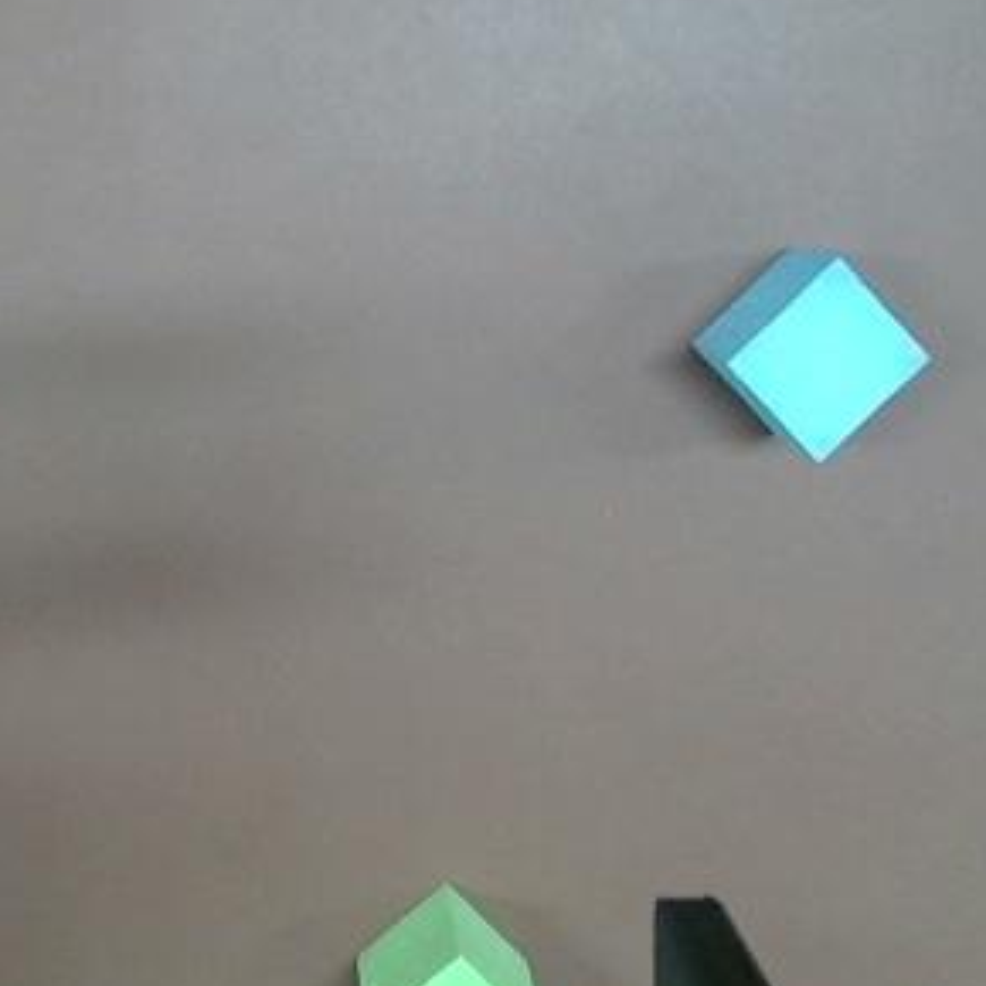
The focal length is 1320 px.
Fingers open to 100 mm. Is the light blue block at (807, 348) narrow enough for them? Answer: Yes.
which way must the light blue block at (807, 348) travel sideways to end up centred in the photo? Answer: Left.
